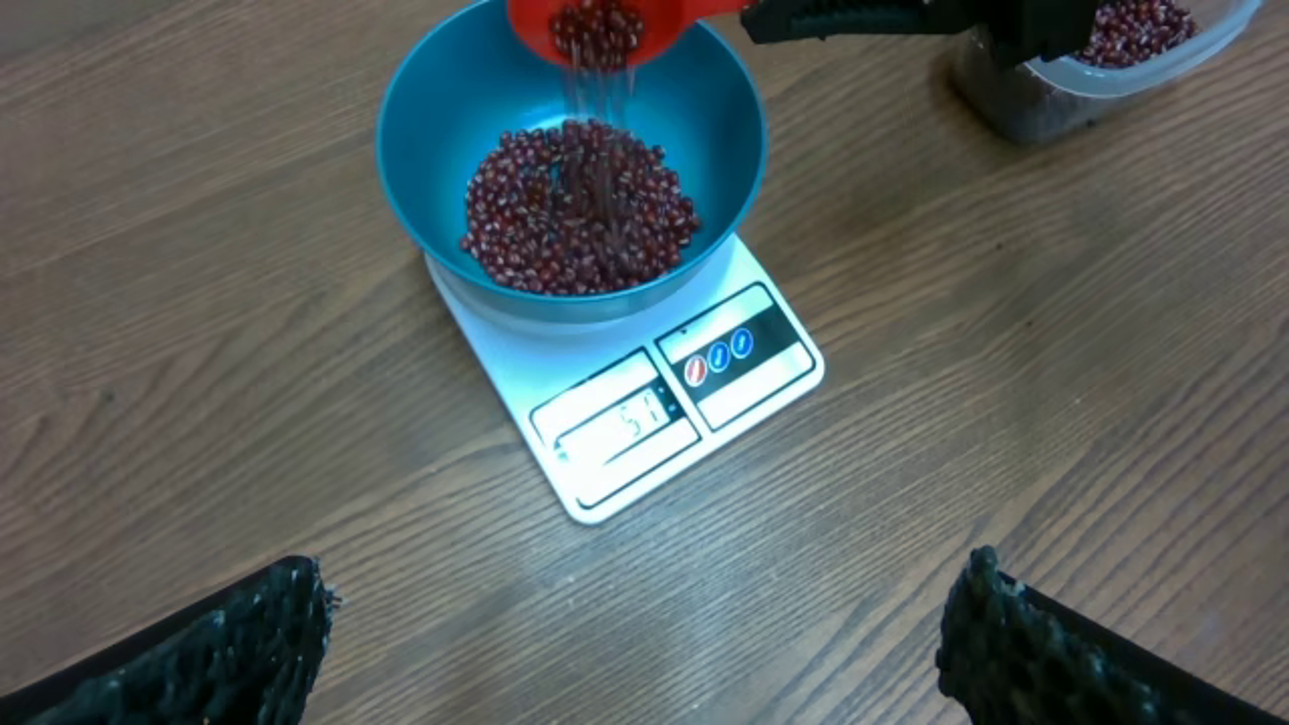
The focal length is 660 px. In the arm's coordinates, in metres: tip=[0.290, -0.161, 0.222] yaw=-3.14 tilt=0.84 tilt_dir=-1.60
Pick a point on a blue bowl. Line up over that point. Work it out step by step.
Blue bowl: pixel (476, 89)
Spot straight below the gripper: (622, 618)
Gap right in the picture ≈ -0.081 m
Gap up in the picture ≈ 0.245 m
Picture right, in the arm's axes = (cos(yaw), sin(yaw)) = (cos(-3.14), sin(-3.14)) = (-1.000, -0.002)
Picture up, in the arm's axes = (-sin(yaw), cos(yaw)) = (0.002, -1.000)
Move = gap right · picture right + gap up · picture up = -0.081 · (-1.000, -0.002) + 0.245 · (0.002, -1.000) = (0.081, -0.245) m
Target = tip + move = (0.290, -0.161) + (0.081, -0.245) = (0.371, -0.406) m
Distance to move = √(0.081² + (-0.245)²) = 0.258 m
Lined up to begin with (within 0.02 m)? 0.258 ≥ 0.02, so no
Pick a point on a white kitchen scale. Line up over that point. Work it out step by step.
White kitchen scale: pixel (633, 391)
Spot straight below the gripper: (622, 618)
Gap right in the picture ≈ 0.002 m
Gap up in the picture ≈ 0.106 m
Picture right, in the arm's axes = (cos(yaw), sin(yaw)) = (cos(-3.14), sin(-3.14)) = (-1.000, -0.002)
Picture up, in the arm's axes = (-sin(yaw), cos(yaw)) = (0.002, -1.000)
Move = gap right · picture right + gap up · picture up = 0.002 · (-1.000, -0.002) + 0.106 · (0.002, -1.000) = (-0.002, -0.106) m
Target = tip + move = (0.290, -0.161) + (-0.002, -0.106) = (0.288, -0.267) m
Distance to move = √((-0.002)² + (-0.106)²) = 0.106 m
Lined up to begin with (within 0.02 m)? 0.106 ≥ 0.02, so no
